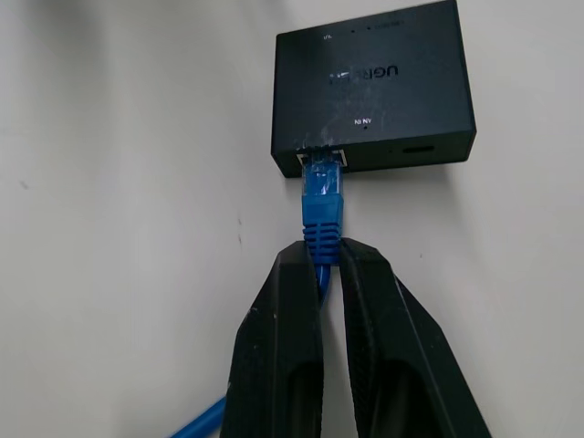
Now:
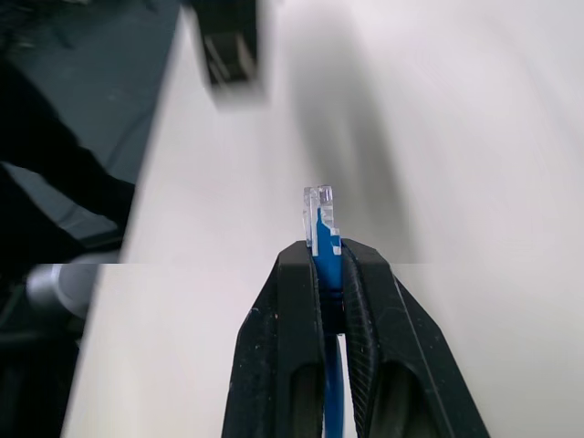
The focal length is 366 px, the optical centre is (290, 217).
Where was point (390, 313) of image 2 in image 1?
on the gripper
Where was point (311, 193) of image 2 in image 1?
moved
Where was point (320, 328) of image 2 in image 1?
on the gripper
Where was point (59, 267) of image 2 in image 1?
out of view
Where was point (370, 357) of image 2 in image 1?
on the gripper
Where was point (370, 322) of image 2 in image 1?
on the gripper
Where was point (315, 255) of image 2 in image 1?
on the gripper
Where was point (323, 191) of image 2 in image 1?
moved
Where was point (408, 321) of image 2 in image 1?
on the gripper
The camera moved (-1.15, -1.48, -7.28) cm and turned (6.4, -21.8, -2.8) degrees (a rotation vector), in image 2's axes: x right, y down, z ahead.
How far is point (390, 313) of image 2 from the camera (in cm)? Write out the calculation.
Match in image 1: it moves with the camera, so can't triangulate
Depth ≈ 6.5 cm
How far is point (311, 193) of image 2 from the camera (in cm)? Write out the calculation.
Match in image 1: it moved, so can't triangulate
Depth ≈ 9.8 cm
